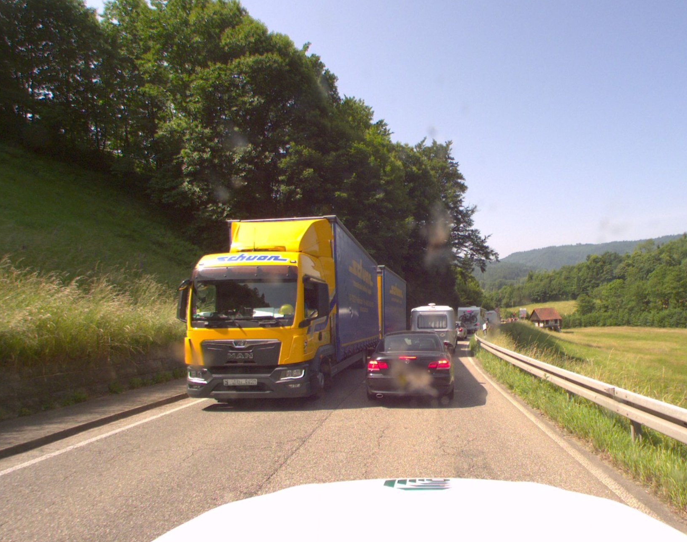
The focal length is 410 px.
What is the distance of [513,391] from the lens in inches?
310

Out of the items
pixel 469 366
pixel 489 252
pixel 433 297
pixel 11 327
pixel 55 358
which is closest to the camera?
pixel 11 327

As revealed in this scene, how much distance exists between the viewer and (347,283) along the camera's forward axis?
10823mm

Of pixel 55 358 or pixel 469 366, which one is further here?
pixel 469 366

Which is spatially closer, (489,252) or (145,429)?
(145,429)

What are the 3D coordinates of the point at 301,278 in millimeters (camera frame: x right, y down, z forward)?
(-738, 169, 8053)

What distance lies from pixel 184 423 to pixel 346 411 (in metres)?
2.59

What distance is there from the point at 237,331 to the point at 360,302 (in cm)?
519

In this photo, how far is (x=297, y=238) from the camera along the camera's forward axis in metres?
9.54

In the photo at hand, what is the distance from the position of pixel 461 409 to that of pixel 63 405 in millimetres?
7451

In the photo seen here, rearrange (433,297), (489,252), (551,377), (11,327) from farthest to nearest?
(489,252), (433,297), (11,327), (551,377)

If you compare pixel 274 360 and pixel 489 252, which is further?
pixel 489 252

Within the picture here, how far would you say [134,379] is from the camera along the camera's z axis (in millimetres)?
10317

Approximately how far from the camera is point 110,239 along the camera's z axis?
2905cm

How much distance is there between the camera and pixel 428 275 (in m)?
52.1

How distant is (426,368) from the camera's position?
23.0ft

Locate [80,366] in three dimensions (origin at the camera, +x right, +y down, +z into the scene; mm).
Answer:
(-5218, 1971, 9112)

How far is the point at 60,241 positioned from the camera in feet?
65.9

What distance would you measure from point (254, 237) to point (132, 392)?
440 centimetres

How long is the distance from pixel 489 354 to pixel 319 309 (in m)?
7.49

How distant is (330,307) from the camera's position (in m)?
8.10

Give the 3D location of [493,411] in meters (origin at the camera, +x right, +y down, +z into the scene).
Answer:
(2.58, 2.35, 6.40)

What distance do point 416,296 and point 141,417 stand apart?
129 feet
